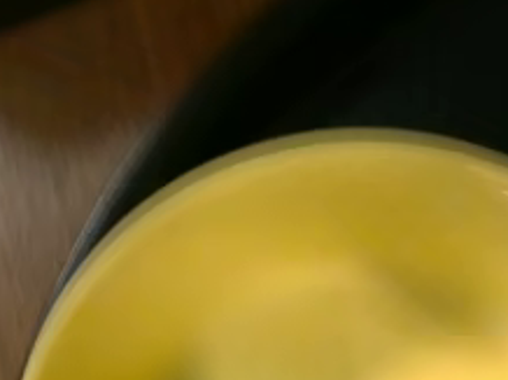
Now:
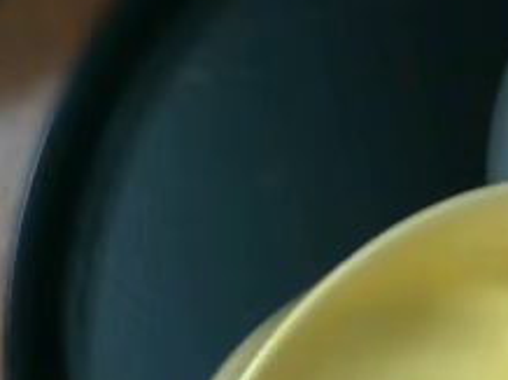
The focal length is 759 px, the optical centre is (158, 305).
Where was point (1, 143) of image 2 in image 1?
[40, 204]
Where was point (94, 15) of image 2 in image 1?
[204, 50]
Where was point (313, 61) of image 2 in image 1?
out of view
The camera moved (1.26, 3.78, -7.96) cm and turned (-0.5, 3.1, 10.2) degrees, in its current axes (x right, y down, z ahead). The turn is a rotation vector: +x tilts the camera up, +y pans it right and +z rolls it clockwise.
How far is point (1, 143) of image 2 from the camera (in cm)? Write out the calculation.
Match in image 1: (40, 204)
Lens distortion: small
Without the rotation = (40, 204) rotated by (0.5, -3.1, -10.2) degrees = (-19, 223)
Shift in y = 223 - 143 = 80 px
Pixels from centre = 223 - 305 = -82 px
Depth = (focal length * move down - pixels from centre * move ahead) / shift = (759 * 3.78 - (-82) * (-7.96)) / 80 = (2869.02 - 652.72) / 80 = 2216.3 / 80 = 27.7 cm
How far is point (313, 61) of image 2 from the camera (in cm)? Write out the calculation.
Match in image 1: out of view, so can't triangulate
Depth by eye ≈ 25.2 cm
